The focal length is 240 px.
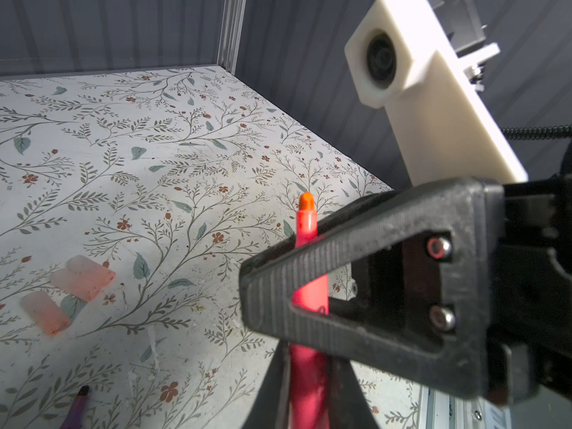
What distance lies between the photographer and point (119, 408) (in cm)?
20.5

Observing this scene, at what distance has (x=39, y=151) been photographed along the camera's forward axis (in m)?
0.335

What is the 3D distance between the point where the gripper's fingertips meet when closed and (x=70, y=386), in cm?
22.0

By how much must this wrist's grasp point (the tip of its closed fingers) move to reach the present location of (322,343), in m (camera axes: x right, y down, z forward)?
(0.003, -0.013, -0.019)

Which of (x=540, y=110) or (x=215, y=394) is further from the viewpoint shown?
(x=540, y=110)

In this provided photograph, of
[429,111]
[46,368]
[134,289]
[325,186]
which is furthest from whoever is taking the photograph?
[325,186]

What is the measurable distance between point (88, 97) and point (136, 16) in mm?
211

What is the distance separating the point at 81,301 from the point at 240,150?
1.044 ft

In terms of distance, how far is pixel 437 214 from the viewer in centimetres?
7.2

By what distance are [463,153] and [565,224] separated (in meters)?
0.043

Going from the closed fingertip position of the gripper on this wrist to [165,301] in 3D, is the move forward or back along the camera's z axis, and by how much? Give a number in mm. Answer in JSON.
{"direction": "forward", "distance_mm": 171}

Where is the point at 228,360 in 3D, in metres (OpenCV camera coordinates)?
(-0.056, 0.136, 0.247)

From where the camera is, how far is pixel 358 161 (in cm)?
66.1

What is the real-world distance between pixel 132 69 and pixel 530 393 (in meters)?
0.710

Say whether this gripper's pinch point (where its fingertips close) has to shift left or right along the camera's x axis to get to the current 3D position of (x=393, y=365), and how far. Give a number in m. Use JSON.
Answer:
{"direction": "right", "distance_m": 0.026}

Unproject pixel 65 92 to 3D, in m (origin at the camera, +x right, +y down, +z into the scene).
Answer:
(-0.349, -0.183, 0.420)

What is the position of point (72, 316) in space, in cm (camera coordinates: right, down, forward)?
(-18.8, 8.5, 23.4)

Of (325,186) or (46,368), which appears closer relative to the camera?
(46,368)

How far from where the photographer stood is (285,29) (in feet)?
2.031

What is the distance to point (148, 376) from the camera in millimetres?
222

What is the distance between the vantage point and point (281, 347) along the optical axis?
0.268ft

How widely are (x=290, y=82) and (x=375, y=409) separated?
69.3 cm

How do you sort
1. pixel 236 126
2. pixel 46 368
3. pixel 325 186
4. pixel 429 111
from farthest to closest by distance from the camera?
1. pixel 236 126
2. pixel 325 186
3. pixel 46 368
4. pixel 429 111

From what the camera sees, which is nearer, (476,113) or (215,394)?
(476,113)

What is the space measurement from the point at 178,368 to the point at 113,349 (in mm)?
58

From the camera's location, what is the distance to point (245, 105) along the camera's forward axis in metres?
0.598

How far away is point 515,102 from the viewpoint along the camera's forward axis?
1.436 feet
